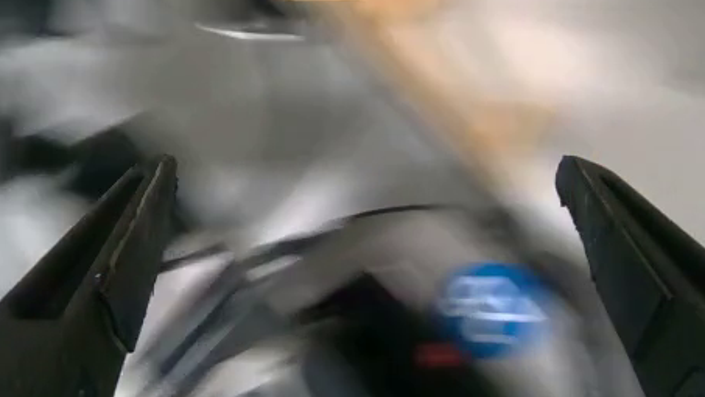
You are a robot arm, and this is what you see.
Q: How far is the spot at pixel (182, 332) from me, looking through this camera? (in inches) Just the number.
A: 17.1
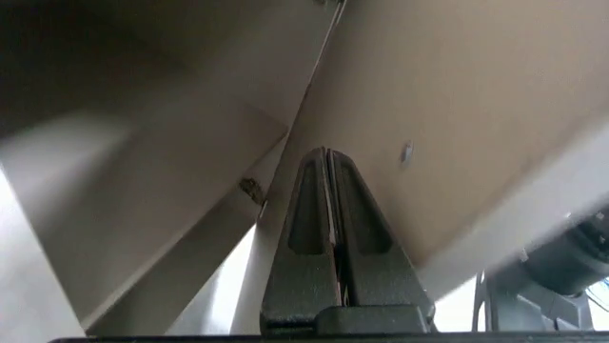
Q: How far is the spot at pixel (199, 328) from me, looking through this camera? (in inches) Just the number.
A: 25.3
